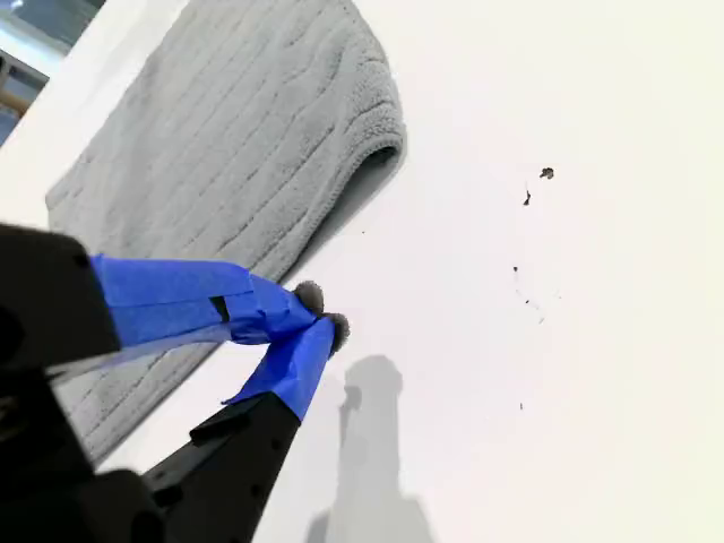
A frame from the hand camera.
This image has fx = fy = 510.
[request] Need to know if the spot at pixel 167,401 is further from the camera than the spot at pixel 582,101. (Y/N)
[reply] Y.
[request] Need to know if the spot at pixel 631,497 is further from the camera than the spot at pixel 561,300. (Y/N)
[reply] N.
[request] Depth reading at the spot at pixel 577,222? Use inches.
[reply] Approx. 5.2 inches.
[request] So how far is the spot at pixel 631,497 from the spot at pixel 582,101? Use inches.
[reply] Approx. 4.0 inches.
